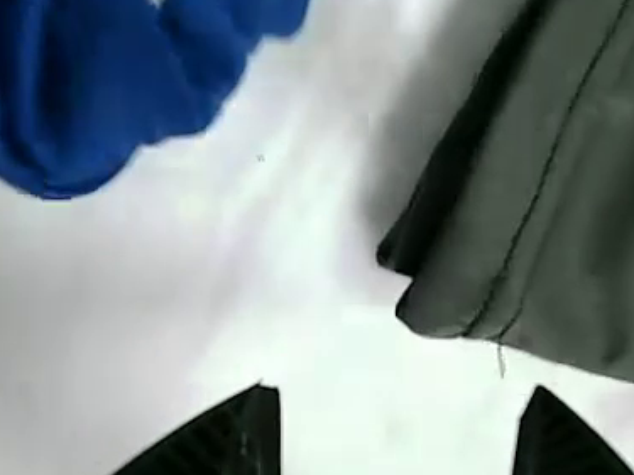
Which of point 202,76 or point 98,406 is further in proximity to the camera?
point 98,406

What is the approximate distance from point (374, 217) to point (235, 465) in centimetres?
6.2

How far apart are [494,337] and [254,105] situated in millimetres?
63

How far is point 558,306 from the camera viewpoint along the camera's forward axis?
5.64 inches

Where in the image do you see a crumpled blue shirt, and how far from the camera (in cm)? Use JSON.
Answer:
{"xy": [29, 34], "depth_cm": 10.8}

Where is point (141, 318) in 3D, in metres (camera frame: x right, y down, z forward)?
(-0.039, 0.018, 0.166)

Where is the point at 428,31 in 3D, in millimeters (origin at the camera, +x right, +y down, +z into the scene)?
(20, -36, 139)

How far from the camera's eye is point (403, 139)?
0.148 meters

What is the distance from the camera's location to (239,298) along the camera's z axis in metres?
0.164

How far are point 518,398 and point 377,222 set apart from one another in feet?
0.194

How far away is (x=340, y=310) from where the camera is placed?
0.546 ft

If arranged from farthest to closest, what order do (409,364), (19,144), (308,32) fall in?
(409,364), (308,32), (19,144)

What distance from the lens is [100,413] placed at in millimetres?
179

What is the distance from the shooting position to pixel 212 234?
15.7 centimetres

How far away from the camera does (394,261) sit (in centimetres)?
14.6

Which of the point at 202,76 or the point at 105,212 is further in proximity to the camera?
the point at 105,212

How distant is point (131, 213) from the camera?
0.154 metres

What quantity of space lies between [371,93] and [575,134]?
0.122 feet
